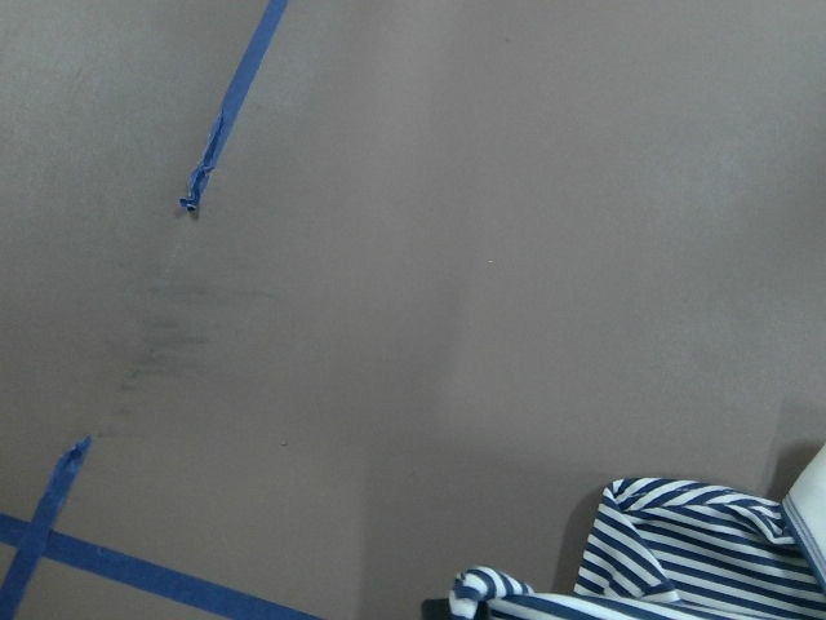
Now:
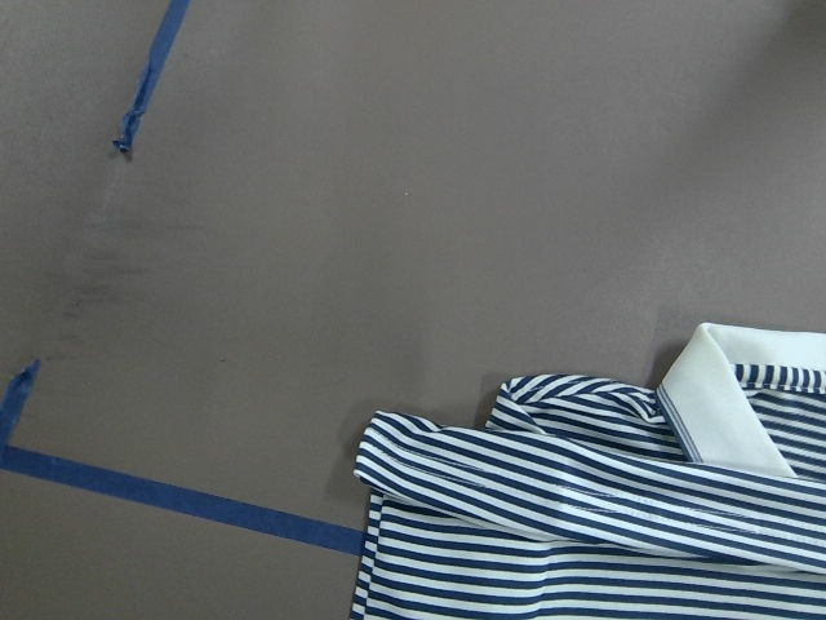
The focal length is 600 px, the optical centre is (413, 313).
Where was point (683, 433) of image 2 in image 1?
[818, 559]
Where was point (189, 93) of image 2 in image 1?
[260, 149]
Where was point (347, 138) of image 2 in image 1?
[427, 199]
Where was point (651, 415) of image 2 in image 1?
[776, 534]
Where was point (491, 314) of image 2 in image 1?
[585, 402]
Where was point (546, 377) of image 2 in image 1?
[651, 481]
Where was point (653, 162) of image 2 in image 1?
[772, 230]
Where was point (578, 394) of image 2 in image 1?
[689, 505]
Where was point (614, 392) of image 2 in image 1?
[732, 504]
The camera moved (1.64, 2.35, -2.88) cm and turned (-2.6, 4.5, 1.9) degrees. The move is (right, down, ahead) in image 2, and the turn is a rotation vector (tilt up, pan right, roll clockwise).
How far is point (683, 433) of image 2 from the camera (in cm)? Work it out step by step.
Same point in image 1: (818, 559)
Lens distortion: small
Without the rotation = (818, 559) rotated by (2.6, -4.5, -1.9) degrees = (754, 505)
Parallax in y = 505 - 433 = 72 px
Pixels from centre = 505 - 313 = 192 px
Depth = (focal length · move down - pixels from centre · move ahead) / parallax = (600 · 2.35 - 192 · (-2.88)) / 72 = (1410 - (-552.96)) / 72 = 1962.96 / 72 = 27.3 cm
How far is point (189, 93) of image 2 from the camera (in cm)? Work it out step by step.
Same point in image 1: (260, 149)
Lens distortion: small
Without the rotation = (260, 149) rotated by (2.6, -4.5, -1.9) degrees = (200, 121)
Parallax in y = 121 - 93 = 28 px
Pixels from centre = 121 - 313 = -192 px
Depth = (focal length · move down - pixels from centre · move ahead) / parallax = (600 · 2.35 - (-192) · (-2.88)) / 28 = (1410 - 552.96) / 28 = 857.04 / 28 = 30.6 cm
